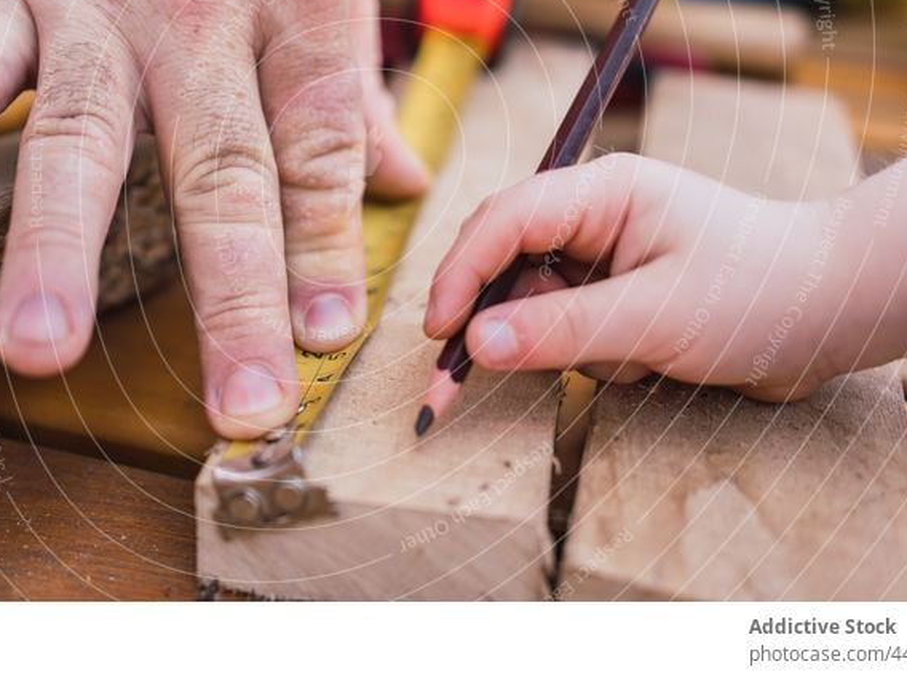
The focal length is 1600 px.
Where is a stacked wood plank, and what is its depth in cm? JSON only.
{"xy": [736, 449], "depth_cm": 35.9}
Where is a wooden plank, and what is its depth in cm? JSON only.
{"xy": [368, 417], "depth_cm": 36.1}
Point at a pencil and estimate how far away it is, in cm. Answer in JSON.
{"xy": [583, 115], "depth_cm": 39.1}
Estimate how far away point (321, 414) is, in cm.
36.3
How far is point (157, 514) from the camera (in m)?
0.364
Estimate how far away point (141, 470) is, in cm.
37.6
